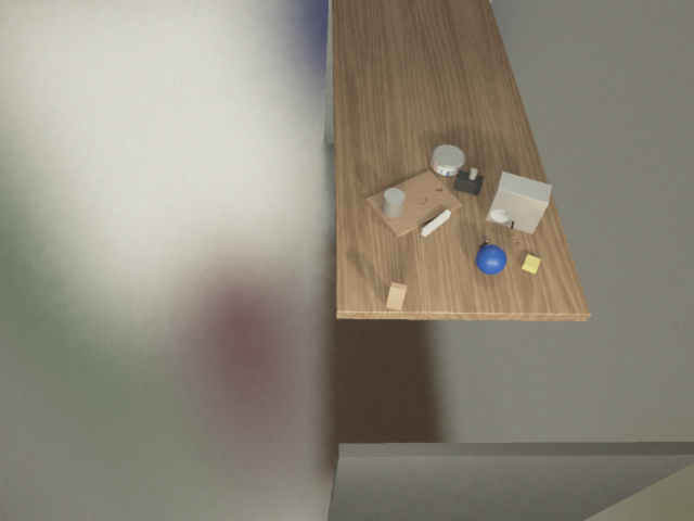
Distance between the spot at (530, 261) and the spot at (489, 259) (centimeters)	12.2
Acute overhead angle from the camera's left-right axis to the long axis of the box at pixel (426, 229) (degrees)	44
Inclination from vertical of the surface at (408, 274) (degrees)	90
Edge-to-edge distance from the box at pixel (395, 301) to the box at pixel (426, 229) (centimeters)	19.7
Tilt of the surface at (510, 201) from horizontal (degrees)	90
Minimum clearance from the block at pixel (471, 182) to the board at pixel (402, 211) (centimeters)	1.9
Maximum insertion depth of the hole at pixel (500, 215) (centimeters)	2.1
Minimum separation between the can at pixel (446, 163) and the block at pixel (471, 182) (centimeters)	1.3
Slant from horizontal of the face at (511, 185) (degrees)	0
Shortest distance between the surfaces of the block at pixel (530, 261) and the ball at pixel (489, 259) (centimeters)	4.8
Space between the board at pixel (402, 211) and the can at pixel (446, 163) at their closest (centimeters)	1.4
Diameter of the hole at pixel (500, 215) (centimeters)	4.3
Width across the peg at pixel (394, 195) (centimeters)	4.8
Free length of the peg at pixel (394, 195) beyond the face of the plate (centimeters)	5.1
